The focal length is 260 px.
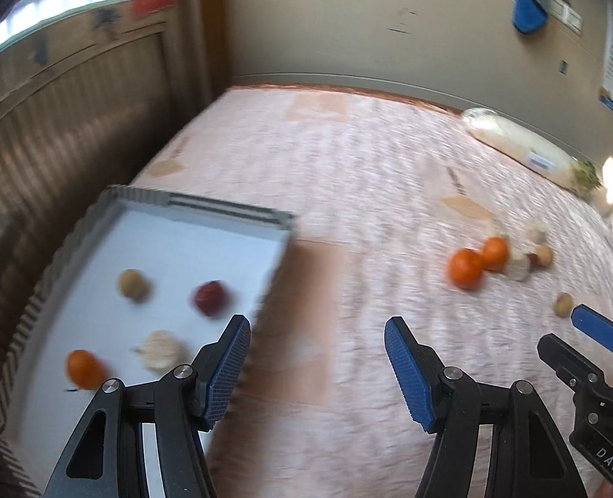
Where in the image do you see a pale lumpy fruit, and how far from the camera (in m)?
(162, 348), 0.149 m

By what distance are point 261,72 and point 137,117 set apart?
0.404 metres

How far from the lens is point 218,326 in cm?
17.8

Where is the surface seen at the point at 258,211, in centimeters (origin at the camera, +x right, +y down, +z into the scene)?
(-3.8, -3.0, 20.5)

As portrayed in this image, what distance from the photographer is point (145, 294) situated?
7.55 inches

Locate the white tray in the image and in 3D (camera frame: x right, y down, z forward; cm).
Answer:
(184, 244), at (-11.3, -0.5, 22.5)

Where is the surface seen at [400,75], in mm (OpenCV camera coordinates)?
(257, -492, 589)

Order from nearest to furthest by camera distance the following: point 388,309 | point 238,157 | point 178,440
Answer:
point 178,440 < point 388,309 < point 238,157

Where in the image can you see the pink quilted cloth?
(363, 202)

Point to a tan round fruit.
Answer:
(132,284)

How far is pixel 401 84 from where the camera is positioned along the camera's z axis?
23.83 inches

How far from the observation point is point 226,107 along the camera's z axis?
0.439m

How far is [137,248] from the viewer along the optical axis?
8.74 inches

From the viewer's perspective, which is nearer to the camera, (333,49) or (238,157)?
(238,157)

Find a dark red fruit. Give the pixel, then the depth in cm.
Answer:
[208, 298], 17.4 cm

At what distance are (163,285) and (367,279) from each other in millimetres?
170

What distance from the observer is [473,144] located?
0.376 metres

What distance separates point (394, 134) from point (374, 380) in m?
0.352

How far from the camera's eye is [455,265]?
194 mm

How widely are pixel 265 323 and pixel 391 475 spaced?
14.0cm

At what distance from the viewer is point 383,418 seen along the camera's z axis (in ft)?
0.455

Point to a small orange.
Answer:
(82,368)

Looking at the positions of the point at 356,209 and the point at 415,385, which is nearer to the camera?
the point at 415,385
